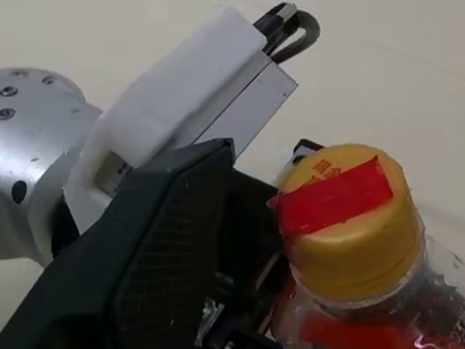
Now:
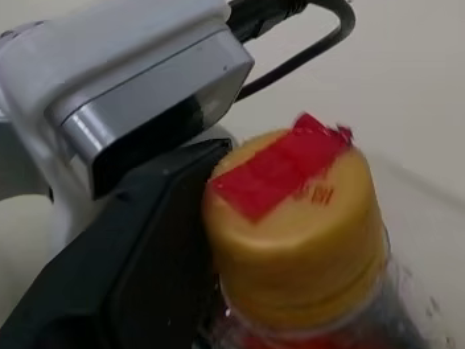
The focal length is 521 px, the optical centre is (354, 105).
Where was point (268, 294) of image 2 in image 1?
moved
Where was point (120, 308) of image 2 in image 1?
on the gripper
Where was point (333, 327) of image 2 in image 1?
moved
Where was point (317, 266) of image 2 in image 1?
moved
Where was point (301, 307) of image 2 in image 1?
moved
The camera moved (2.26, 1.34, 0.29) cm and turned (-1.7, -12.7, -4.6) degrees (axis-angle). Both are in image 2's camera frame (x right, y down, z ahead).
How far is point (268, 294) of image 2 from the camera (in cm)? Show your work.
Same point in image 1: it moved, so can't triangulate
Depth ≈ 8.5 cm
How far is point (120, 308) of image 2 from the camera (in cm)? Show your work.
Same point in image 1: it moves with the camera, so can't triangulate
Depth ≈ 6.0 cm
